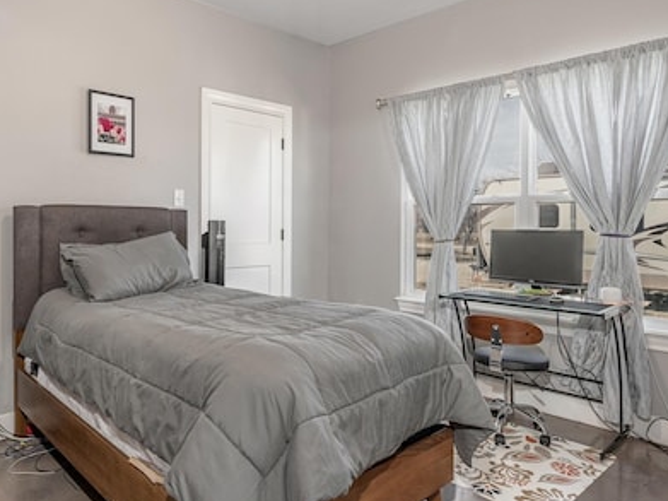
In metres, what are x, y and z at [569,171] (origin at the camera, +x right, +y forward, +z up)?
(1.39, 3.36, 0.48)

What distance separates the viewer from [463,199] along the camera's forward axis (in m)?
3.86

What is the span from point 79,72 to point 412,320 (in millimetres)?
2461

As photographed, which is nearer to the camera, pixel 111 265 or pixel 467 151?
pixel 111 265

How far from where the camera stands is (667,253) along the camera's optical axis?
128 inches

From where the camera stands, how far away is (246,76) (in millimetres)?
4014

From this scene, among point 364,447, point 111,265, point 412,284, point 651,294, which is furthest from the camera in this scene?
point 412,284

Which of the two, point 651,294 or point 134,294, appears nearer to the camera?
point 134,294

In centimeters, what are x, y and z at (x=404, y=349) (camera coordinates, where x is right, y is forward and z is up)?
(24, 191, -35)

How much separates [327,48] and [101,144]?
2.40m

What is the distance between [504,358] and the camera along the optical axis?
3.00 meters

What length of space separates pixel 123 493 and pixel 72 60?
2.48m

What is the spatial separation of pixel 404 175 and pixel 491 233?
87 centimetres

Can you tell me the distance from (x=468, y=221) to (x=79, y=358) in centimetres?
286

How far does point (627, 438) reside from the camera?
3.20 m

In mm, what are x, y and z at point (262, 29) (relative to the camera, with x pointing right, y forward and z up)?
(-585, 4117, 1766)

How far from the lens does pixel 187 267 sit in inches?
120

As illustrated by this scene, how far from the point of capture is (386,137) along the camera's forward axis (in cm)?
435

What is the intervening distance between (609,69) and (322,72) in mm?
2280

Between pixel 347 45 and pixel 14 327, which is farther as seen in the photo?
pixel 347 45

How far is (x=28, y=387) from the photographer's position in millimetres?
2541

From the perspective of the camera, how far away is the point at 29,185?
2822mm

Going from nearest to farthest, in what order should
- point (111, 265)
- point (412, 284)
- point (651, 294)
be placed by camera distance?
point (111, 265) < point (651, 294) < point (412, 284)
